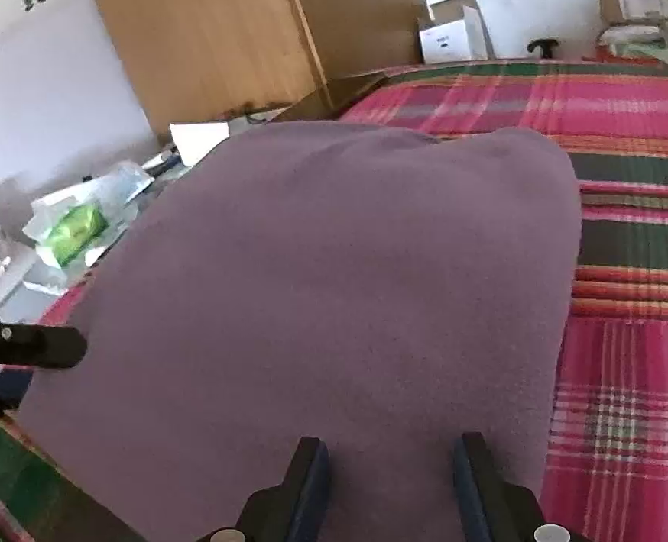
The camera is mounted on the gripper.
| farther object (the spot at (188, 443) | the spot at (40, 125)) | the spot at (40, 125) |
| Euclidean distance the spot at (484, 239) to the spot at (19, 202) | 155.3 cm |
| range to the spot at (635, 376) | 13.6 cm |
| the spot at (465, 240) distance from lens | 15.4 cm |
